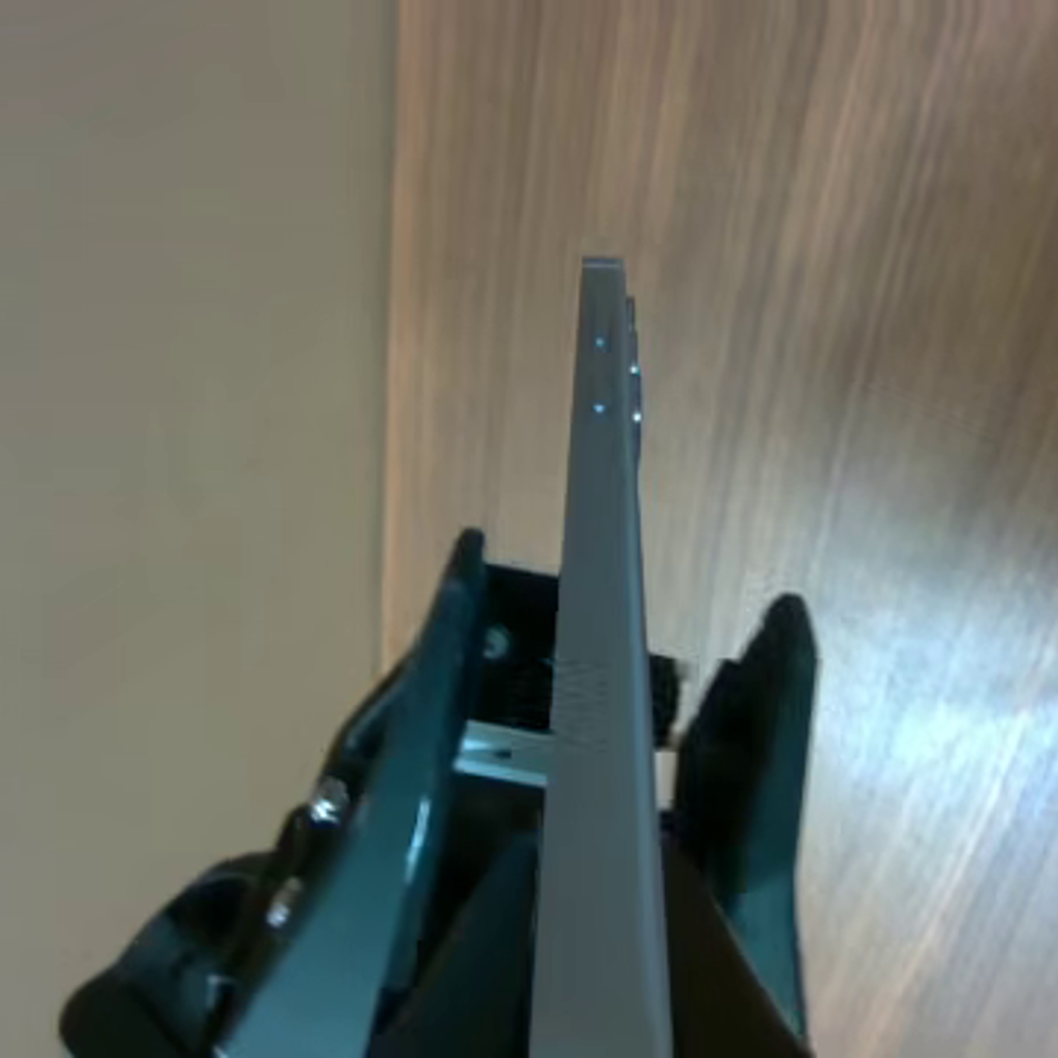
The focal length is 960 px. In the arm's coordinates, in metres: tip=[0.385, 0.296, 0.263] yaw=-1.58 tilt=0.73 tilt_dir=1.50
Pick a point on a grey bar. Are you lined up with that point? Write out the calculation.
Grey bar: pixel (601, 980)
Going straight down, the gripper lands at: (809, 707)
Gap right in the image: about 0.018 m, after correcting for the viewing angle (in raw pixels, the point is left of the landing spot)
Gap up in the image: about 0.015 m, after correcting for the viewing angle (in raw pixels, the point is below the landing spot)
Image right, in the arm's axes = (cos(yaw), sin(yaw)) = (cos(-1.58), sin(-1.58)) = (-0.009, -1.000)
Image up, in the arm's axes = (-sin(yaw), cos(yaw)) = (1.000, -0.009)
Move = gap right * image right + gap up * image up = 0.018 * (-0.009, -1.000) + 0.015 * (1.000, -0.009) = (0.015, -0.018) m
Goal = tip + move = (0.385, 0.296) + (0.015, -0.018) = (0.400, 0.278) m
Distance to move = sqrt(0.015^2 + (-0.018)^2) = 0.023 m
Lined up (within 0.02 m)? 0.023 >= 0.02, so no
